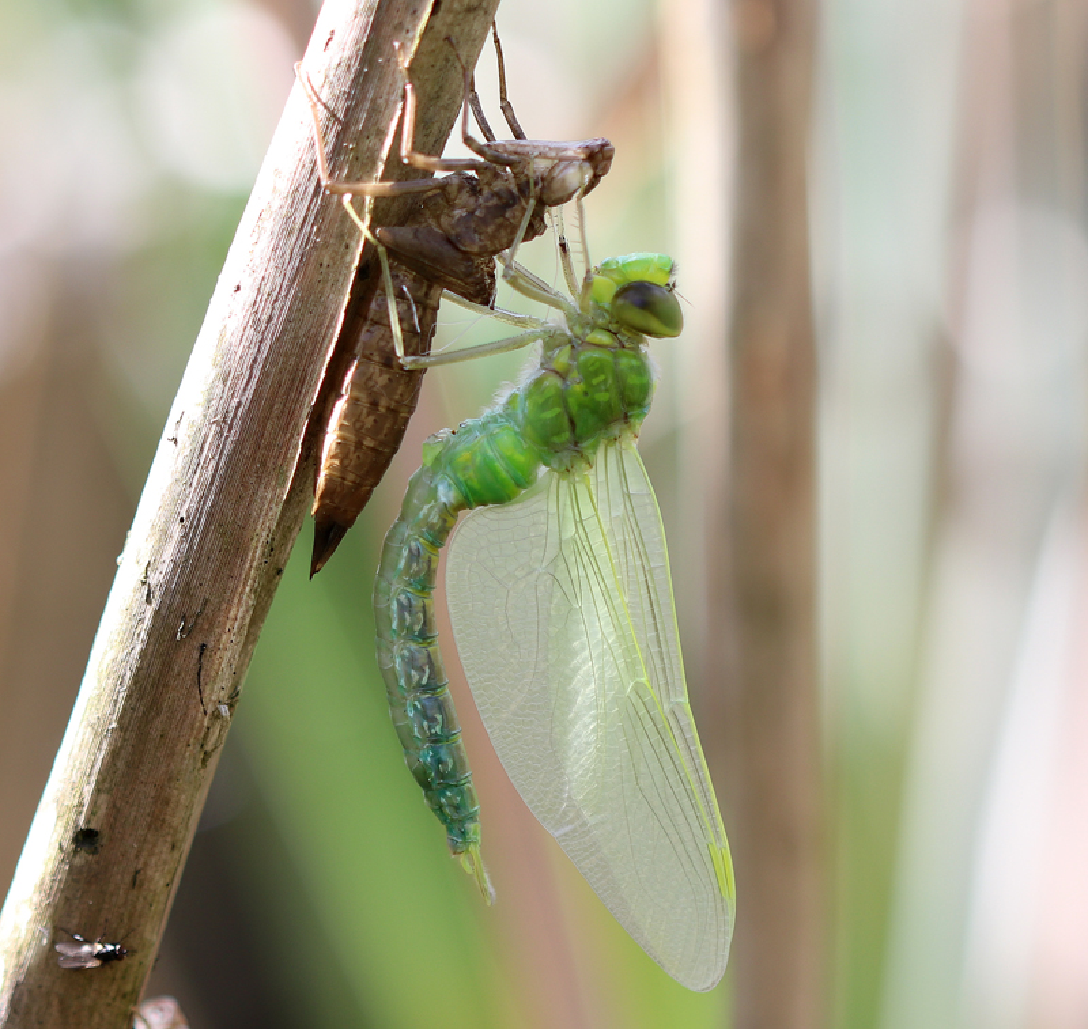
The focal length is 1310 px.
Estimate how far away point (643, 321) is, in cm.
11.7
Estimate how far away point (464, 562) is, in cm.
12.5
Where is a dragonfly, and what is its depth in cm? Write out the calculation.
Pixel: (565, 619)
Edge pixels: (516, 265), (668, 972)
Apparent size = √((668 − 516)² + (972 − 265)²) = 723 px
True size ≈ 6.8 cm
Distance = focal length × true size / apparent size = 1310 × 6.8 / 723 = 12.3 cm
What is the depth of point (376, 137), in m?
0.09
